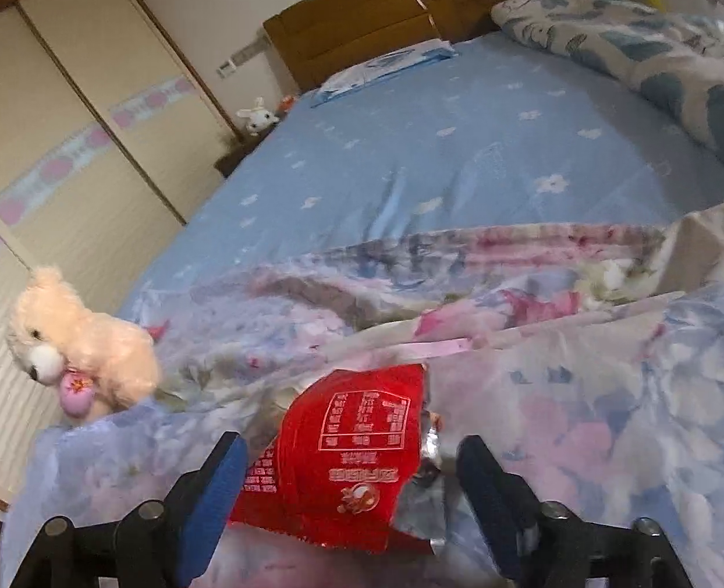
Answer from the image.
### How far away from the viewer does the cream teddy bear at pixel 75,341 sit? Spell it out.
Twenty-eight centimetres

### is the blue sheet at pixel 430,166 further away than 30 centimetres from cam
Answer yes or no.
Yes

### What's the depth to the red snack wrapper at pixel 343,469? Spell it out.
Ten centimetres

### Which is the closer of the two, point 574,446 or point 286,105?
Point 574,446

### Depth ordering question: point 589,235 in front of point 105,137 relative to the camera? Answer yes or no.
Yes

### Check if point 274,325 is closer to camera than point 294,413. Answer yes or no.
No

